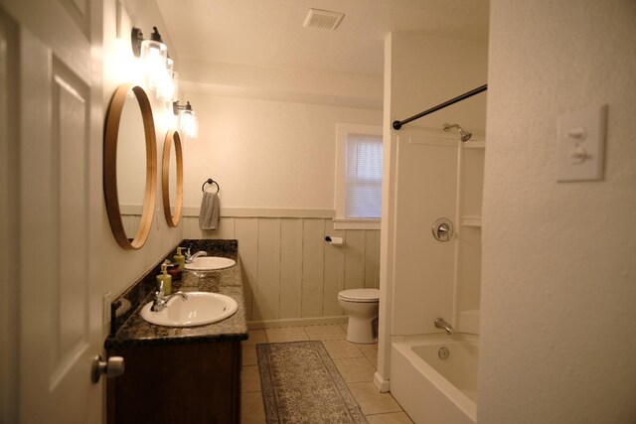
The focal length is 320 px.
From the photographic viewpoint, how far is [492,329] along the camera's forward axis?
812 millimetres

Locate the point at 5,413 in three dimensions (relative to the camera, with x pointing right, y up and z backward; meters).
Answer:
(-0.44, -0.28, -0.45)

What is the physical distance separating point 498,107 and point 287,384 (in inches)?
86.4

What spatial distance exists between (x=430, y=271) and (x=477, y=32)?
1.72 meters

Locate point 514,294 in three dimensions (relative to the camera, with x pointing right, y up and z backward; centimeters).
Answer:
(46, -19, -75)

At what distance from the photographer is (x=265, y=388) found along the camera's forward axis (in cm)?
223

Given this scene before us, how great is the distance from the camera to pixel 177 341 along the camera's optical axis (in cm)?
122

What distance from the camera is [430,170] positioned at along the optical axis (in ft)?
7.43

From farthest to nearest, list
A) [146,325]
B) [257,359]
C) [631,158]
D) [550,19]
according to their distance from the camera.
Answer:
[257,359] → [146,325] → [550,19] → [631,158]

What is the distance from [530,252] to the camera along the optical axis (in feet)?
2.33

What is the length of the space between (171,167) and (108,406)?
179cm

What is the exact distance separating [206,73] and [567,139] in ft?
9.39

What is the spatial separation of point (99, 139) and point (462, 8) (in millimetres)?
2162

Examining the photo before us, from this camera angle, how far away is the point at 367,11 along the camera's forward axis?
2.06 m

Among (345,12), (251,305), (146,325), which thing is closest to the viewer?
(146,325)

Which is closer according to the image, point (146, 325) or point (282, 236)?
point (146, 325)

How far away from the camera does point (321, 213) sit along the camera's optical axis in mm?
3430

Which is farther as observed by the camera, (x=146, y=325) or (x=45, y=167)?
(x=146, y=325)

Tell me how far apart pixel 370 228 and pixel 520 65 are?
9.39ft

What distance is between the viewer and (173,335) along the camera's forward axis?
1.24 meters

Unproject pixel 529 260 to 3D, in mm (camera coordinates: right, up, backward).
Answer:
(468, -108, -713)

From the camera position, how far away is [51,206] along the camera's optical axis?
1.94 feet

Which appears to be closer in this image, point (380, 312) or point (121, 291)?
point (121, 291)
